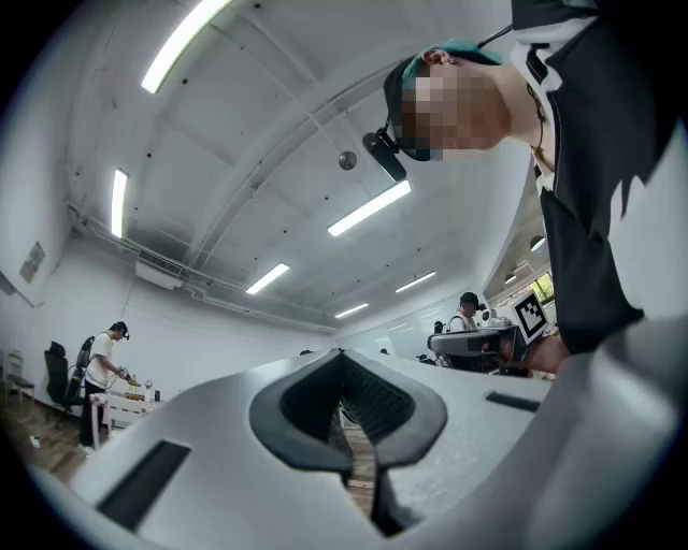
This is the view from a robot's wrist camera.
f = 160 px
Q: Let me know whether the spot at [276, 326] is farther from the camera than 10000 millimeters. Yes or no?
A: no
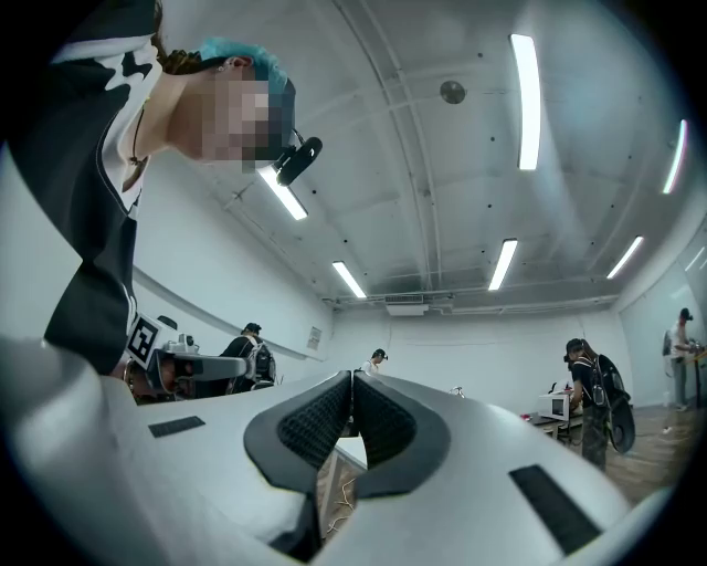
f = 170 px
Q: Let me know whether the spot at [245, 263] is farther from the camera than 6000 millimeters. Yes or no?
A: no
